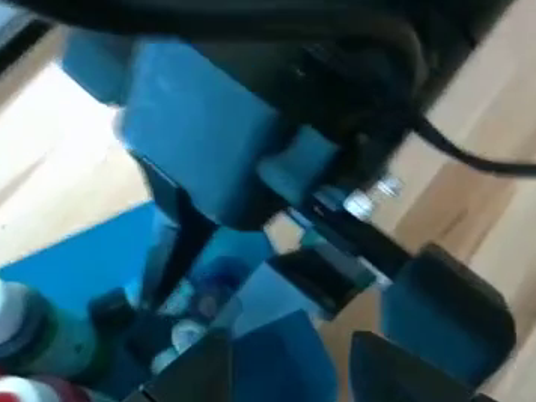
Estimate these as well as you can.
The separation between the fingertips and the blue label located at x=214, y=282 measures 0.149 m.
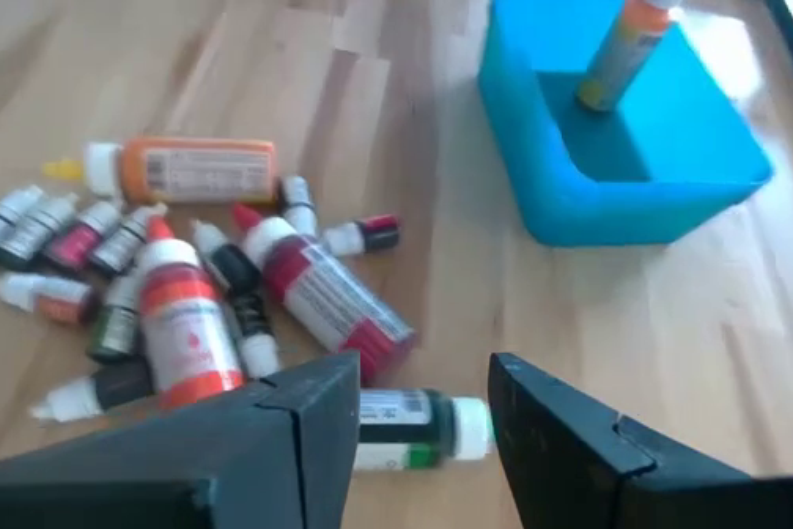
The separation between the fingertips and the green-labelled bottle located at x=413, y=425 measures 0.111 m.
